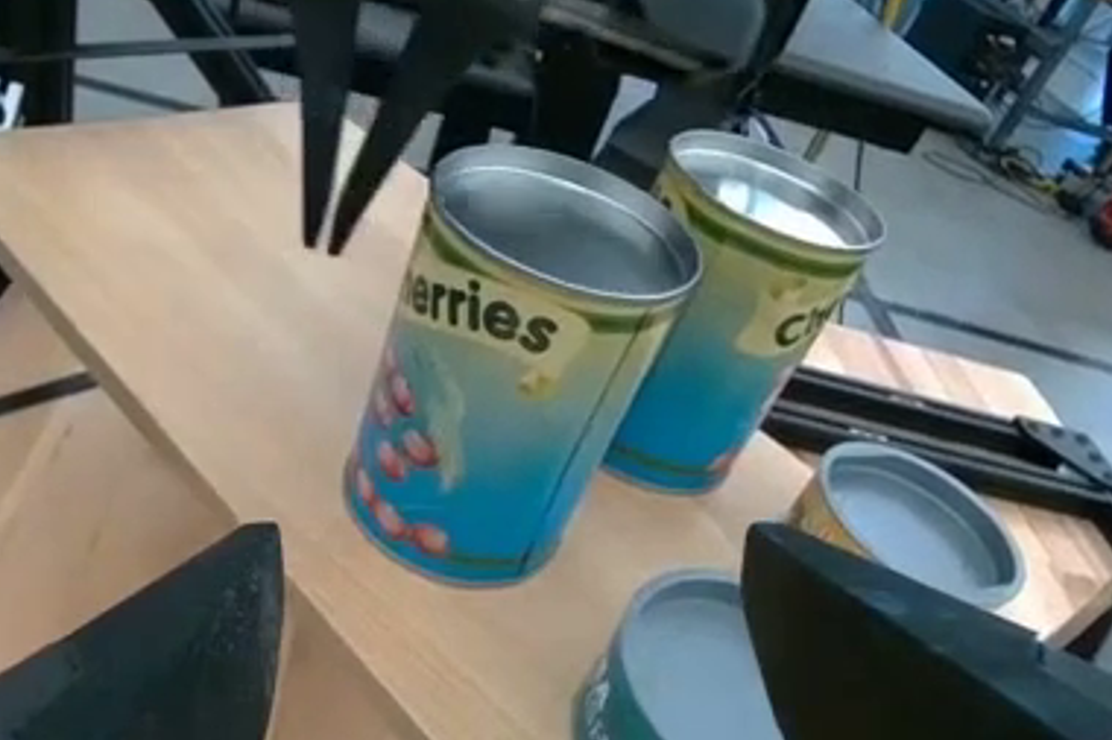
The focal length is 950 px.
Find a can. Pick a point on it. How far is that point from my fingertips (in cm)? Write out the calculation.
Where the fingertips would meet: pixel (527, 559), depth: about 10.9 cm
Can: pixel (551, 270), depth: about 21.1 cm
Forward = object depth - fingertip depth = 21.1 - 10.9 = 10.2 cm
Right of the fingertips: about 1.5 cm
Down from the fingertips: about -4.6 cm
Distance = sqrt(forward^2 + right^2 + down^2) = sqrt(10.2^2 + 1.5^2 + (-4.6)^2) = 11.3 cm
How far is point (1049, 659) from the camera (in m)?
0.071
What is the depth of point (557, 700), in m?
0.240
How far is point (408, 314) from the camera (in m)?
0.233
